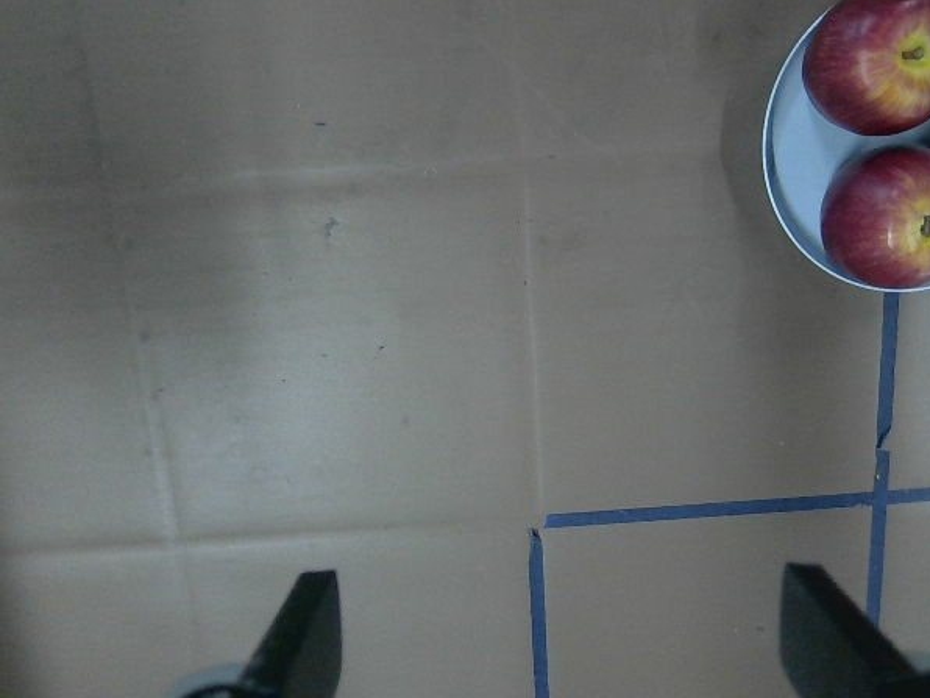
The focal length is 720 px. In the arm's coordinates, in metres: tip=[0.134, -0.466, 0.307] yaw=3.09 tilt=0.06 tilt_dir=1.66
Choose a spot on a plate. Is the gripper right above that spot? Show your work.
Plate: at (805, 147)
Spot straight below the gripper: (519, 342)
Offset right in the picture ~ 0.174 m
Offset up in the picture ~ 0.119 m
Picture right, in the arm's axes = (cos(yaw), sin(yaw)) = (cos(3.09), sin(3.09)) = (-0.999, 0.052)
Picture up, in the arm's axes = (-sin(yaw), cos(yaw)) = (-0.052, -0.999)
Move = offset right * picture right + offset up * picture up = 0.174 * (-0.999, 0.052) + 0.119 * (-0.052, -0.999) = (-0.180, -0.110) m
Goal = tip + move = (0.134, -0.466) + (-0.180, -0.110) = (-0.046, -0.576) m
Distance to move = sqrt((-0.180)**2 + (-0.110)**2) = 0.211 m
Lined up (within 0.02 m)? 0.211 >= 0.02, so no
